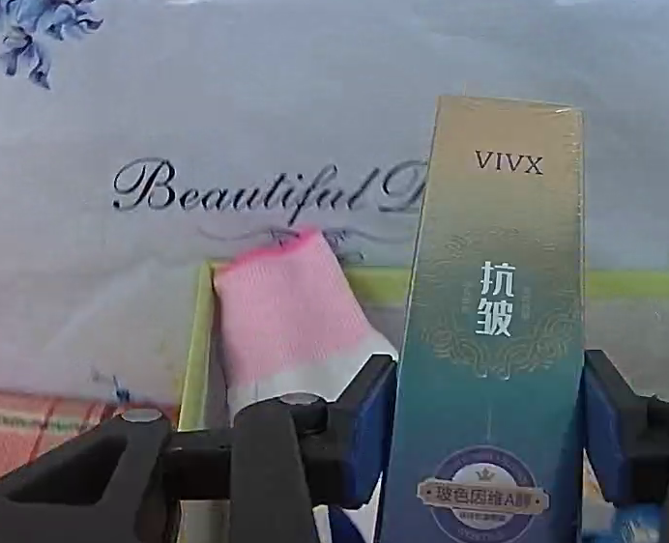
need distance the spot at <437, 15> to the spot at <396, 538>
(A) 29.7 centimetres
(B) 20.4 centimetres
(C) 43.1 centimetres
B

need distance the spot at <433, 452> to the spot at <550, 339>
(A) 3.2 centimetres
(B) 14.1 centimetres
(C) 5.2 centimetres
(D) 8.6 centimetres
A

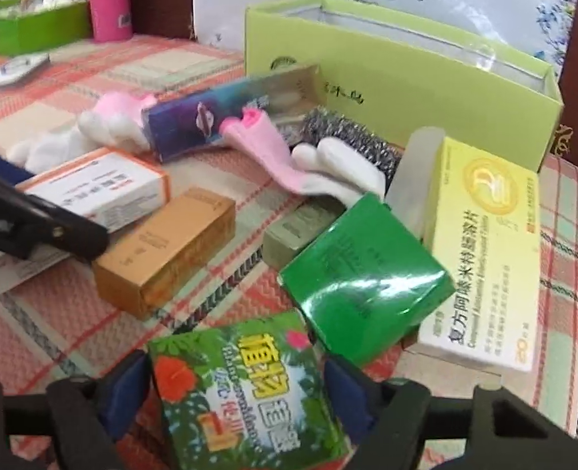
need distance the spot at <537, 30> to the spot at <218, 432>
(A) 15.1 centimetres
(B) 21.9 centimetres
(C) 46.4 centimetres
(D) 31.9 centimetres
C

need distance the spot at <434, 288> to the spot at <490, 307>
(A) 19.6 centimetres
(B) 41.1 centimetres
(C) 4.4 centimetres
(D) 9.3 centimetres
C

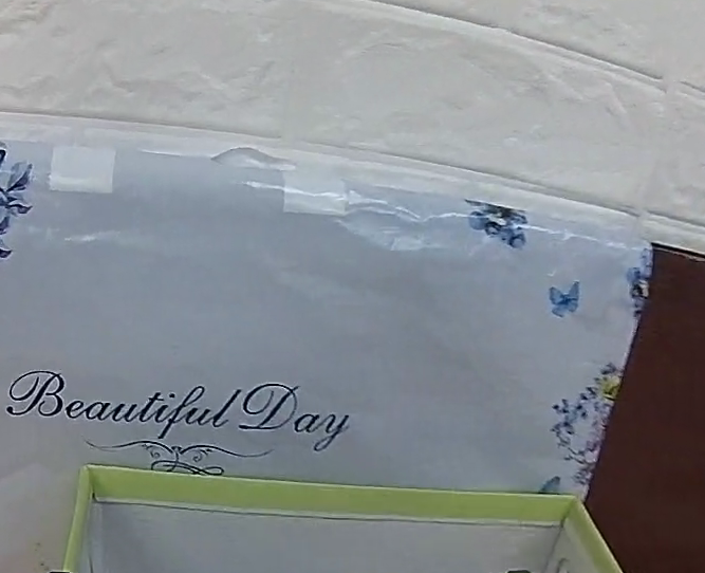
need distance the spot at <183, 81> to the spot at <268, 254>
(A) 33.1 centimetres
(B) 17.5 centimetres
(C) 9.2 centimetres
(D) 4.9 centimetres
C

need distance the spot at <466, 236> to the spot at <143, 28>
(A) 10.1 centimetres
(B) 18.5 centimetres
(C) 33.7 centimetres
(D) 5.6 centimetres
B

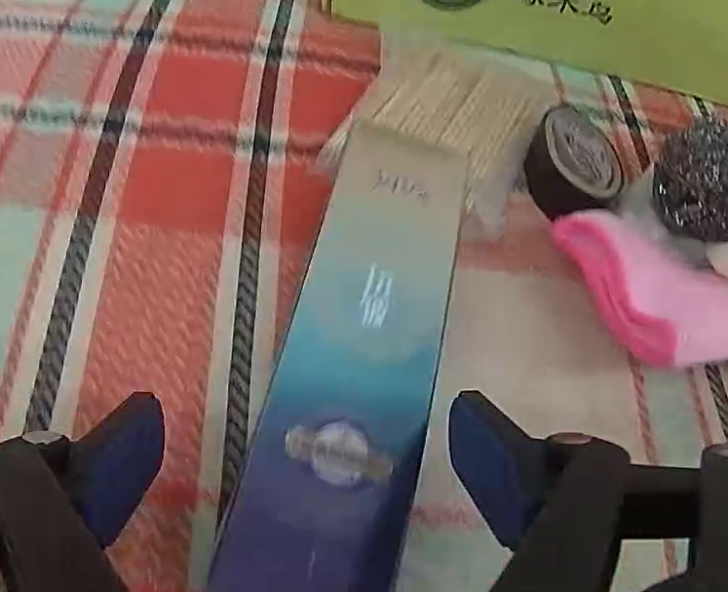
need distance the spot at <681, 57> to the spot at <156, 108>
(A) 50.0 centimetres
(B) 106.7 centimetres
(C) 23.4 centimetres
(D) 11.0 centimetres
C

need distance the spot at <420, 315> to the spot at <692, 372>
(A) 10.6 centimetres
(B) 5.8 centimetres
A

